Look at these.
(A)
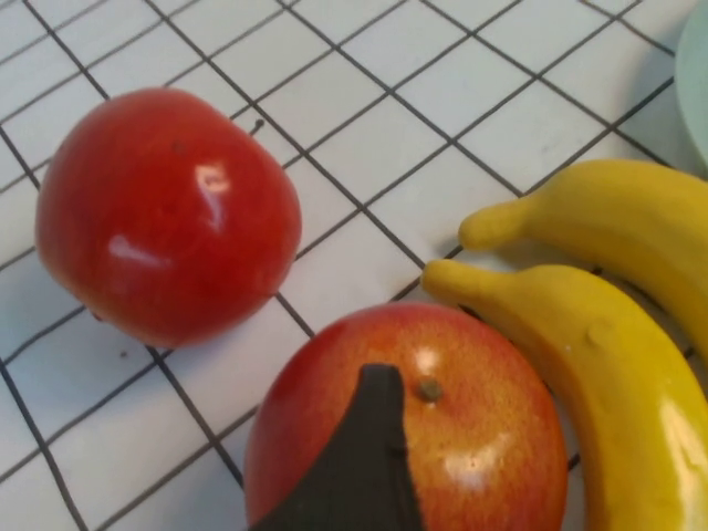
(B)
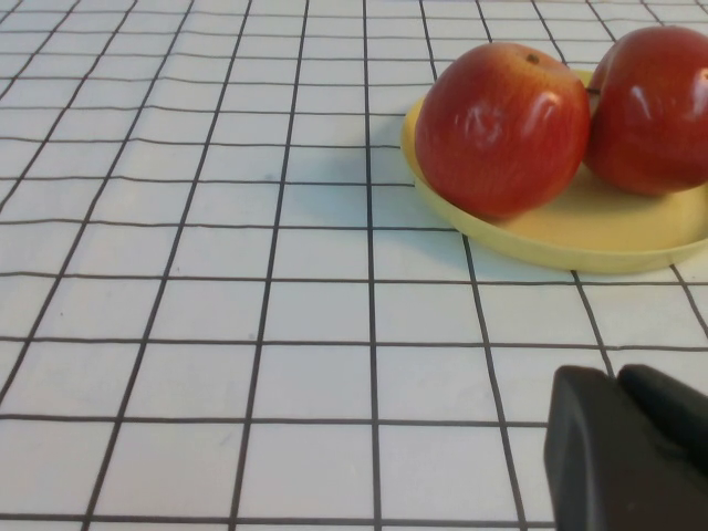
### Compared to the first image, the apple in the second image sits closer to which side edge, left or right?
right

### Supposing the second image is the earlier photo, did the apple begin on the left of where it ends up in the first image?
no

